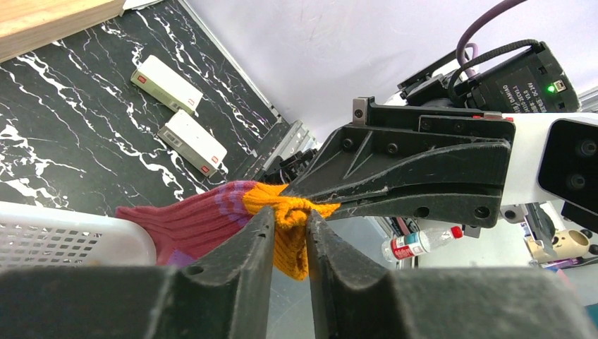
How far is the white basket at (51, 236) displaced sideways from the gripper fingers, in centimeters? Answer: Maybe 22.3 centimeters to the left.
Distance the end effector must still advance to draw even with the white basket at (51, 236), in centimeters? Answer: The white basket at (51, 236): 5.1 centimeters.
